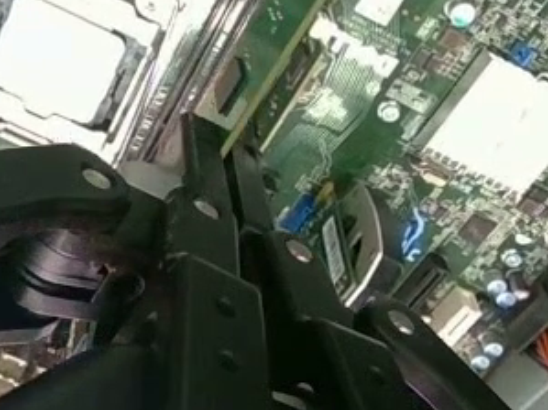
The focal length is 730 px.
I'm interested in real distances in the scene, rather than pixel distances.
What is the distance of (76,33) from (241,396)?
0.205 metres

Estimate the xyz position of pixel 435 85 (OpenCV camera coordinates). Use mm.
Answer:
(58, -44, 280)

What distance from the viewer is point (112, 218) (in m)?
0.115

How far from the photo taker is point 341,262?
0.251 metres

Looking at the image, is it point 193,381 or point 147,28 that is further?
point 147,28

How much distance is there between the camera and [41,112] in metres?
0.272

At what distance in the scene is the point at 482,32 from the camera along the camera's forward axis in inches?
10.60

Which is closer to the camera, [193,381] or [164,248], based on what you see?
[193,381]

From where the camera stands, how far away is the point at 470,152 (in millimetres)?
285

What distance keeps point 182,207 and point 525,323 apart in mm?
239

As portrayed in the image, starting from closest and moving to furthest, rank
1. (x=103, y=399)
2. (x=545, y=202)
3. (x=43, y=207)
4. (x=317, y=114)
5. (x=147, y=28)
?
1. (x=103, y=399)
2. (x=43, y=207)
3. (x=147, y=28)
4. (x=317, y=114)
5. (x=545, y=202)

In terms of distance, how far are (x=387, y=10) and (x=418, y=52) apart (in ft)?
0.066

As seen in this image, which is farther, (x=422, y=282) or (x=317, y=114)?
(x=422, y=282)

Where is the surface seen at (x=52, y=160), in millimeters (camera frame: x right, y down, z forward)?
(-34, -7, 109)

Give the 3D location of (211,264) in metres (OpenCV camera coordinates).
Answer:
(-0.010, 0.009, 0.111)

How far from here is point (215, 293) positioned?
95 mm

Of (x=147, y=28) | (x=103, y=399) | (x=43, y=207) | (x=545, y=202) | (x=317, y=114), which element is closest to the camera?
(x=103, y=399)

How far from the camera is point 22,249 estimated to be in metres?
0.104

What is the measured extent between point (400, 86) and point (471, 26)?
3.2cm

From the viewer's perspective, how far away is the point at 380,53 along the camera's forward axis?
27.2 cm

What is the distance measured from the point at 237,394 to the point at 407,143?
22.4 cm

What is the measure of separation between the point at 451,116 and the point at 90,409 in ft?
0.732

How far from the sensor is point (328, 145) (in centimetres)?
29.1
